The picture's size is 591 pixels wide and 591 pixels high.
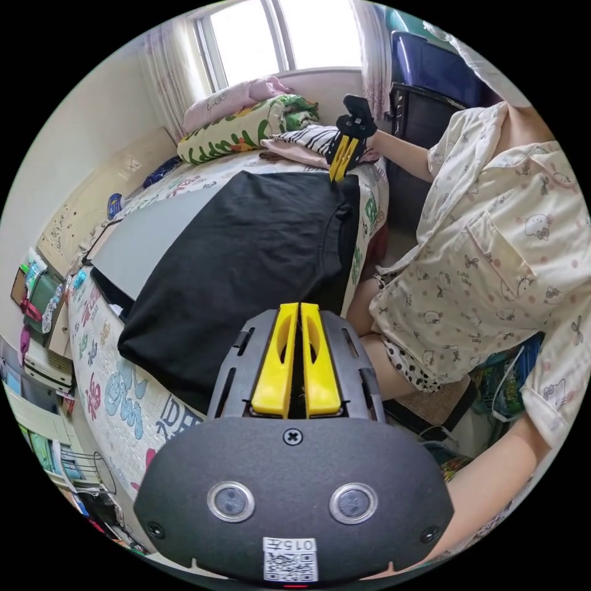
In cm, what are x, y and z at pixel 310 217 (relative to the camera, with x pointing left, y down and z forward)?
(-2.8, -18.2, 34.5)

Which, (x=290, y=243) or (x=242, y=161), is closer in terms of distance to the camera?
(x=290, y=243)

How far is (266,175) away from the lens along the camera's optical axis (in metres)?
0.482

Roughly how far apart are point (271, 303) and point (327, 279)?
91mm

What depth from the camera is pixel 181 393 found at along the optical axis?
212 mm

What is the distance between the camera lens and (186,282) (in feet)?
1.017

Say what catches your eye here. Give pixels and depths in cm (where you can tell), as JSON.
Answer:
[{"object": "patterned bedsheet", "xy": [117, 393]}, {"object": "black short sleeve shirt", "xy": [246, 246], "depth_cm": 32.8}, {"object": "person", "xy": [492, 246]}, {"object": "grey board", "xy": [148, 239], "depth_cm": 46.5}]

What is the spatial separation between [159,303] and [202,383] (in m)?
0.212

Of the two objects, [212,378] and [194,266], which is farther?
[194,266]

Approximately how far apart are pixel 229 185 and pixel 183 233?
25.6 cm

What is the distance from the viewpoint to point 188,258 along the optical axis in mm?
348

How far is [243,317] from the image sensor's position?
250 millimetres

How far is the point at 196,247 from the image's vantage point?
14.22 inches

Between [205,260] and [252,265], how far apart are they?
0.394 ft

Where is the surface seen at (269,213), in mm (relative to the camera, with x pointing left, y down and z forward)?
(67, -209, 376)

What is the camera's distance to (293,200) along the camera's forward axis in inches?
15.39

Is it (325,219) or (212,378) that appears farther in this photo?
(325,219)

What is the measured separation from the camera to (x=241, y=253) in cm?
31.9
